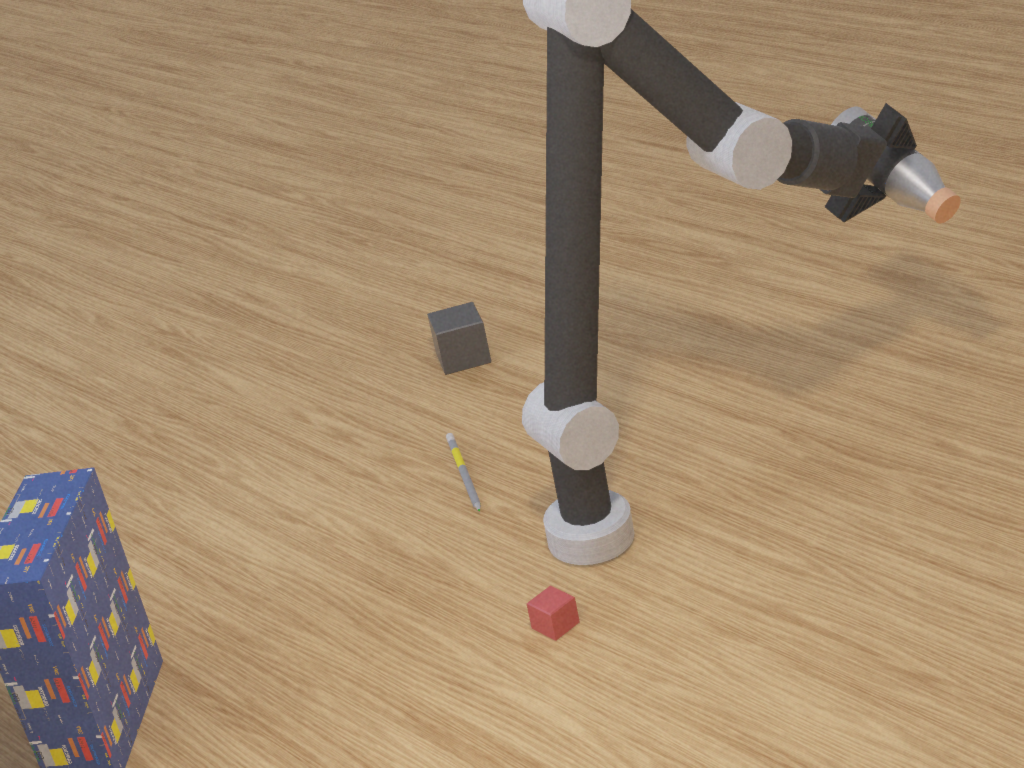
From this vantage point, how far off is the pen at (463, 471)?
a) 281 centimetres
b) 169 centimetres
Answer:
b
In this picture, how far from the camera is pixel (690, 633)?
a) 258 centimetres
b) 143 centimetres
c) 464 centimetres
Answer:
b
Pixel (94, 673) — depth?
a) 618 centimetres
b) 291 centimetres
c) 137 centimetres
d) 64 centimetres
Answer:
c
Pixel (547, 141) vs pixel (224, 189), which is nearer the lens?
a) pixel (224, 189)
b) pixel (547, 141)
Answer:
b
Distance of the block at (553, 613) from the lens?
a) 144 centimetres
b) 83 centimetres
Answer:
a
